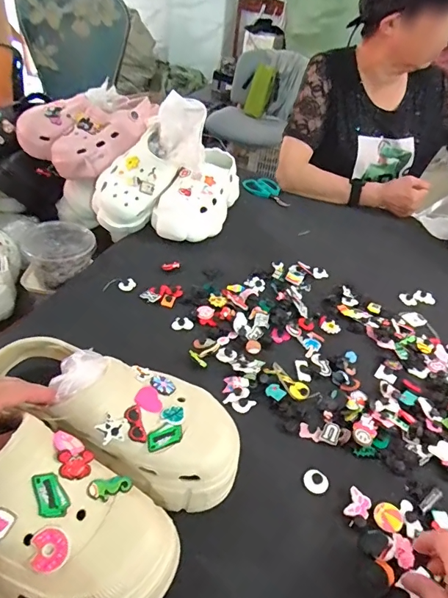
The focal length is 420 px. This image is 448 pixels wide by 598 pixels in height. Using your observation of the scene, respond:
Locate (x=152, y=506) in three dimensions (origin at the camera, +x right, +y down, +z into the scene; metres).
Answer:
(-0.058, 0.168, 0.336)

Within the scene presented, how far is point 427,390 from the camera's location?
1.819ft

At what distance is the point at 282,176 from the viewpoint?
38.07 inches

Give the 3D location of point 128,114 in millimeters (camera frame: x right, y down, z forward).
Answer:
(-196, -377, 850)

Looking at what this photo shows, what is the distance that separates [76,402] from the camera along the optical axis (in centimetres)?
36.6

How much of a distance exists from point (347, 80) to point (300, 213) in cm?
33.9

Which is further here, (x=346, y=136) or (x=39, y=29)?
(x=39, y=29)

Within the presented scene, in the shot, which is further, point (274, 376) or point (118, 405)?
point (274, 376)

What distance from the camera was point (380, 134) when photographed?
100.7 cm

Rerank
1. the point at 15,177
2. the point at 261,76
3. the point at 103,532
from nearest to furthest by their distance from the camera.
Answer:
the point at 103,532 → the point at 15,177 → the point at 261,76

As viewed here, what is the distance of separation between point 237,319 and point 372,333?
208 mm

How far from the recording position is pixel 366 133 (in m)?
1.000

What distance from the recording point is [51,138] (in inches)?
33.02

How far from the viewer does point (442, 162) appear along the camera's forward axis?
2363 mm

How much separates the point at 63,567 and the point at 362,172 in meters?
1.000

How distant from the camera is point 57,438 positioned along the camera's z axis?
0.342 m

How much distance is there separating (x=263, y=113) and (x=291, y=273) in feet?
6.279

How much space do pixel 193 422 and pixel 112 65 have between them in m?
1.836

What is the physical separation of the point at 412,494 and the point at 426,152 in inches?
35.25

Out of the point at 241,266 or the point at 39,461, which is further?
the point at 241,266

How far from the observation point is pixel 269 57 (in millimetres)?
2266

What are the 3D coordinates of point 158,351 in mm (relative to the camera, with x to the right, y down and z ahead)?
(-91, 73, 576)

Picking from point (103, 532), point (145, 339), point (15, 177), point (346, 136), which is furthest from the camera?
point (346, 136)
